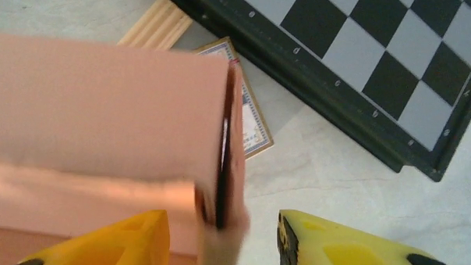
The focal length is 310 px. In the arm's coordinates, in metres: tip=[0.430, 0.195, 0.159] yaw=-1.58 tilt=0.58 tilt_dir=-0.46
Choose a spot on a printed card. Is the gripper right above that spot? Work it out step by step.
Printed card: pixel (251, 121)
Going straight down, the gripper lands at: (176, 176)
Error right in the image ≈ 0.059 m
Error up in the image ≈ 0.035 m
Image right, in the arm's axes = (cos(yaw), sin(yaw)) = (cos(-1.58), sin(-1.58)) = (-0.009, -1.000)
Image up, in the arm's axes = (-sin(yaw), cos(yaw)) = (1.000, -0.009)
Move = error right · image right + error up · image up = 0.059 · (-0.009, -1.000) + 0.035 · (1.000, -0.009) = (0.034, -0.059) m
New position = tip + move = (0.430, 0.195) + (0.034, -0.059) = (0.464, 0.136) m
Distance to move = √(0.034² + (-0.059)²) = 0.068 m
Lined up (within 0.02 m)? 0.068 ≥ 0.02, so no
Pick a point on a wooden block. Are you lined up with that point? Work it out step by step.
Wooden block: pixel (155, 27)
Going straight down, the gripper lands at: (176, 176)
Error right in the image ≈ -0.012 m
Error up in the image ≈ 0.101 m
Image right, in the arm's axes = (cos(yaw), sin(yaw)) = (cos(-1.58), sin(-1.58)) = (-0.009, -1.000)
Image up, in the arm's axes = (-sin(yaw), cos(yaw)) = (1.000, -0.009)
Move = error right · image right + error up · image up = -0.012 · (-0.009, -1.000) + 0.101 · (1.000, -0.009) = (0.101, 0.011) m
New position = tip + move = (0.430, 0.195) + (0.101, 0.011) = (0.531, 0.206) m
Distance to move = √(0.101² + 0.011²) = 0.102 m
Lined up (within 0.02 m)? 0.102 ≥ 0.02, so no
